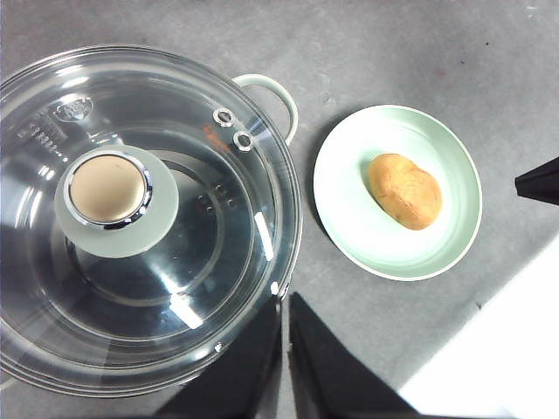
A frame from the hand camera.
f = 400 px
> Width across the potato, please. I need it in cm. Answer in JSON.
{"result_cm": 6.1}
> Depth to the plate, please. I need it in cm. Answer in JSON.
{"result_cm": 45.9}
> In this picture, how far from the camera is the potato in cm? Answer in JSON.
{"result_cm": 43.5}
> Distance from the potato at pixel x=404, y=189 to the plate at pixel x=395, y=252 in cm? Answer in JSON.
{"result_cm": 7.6}
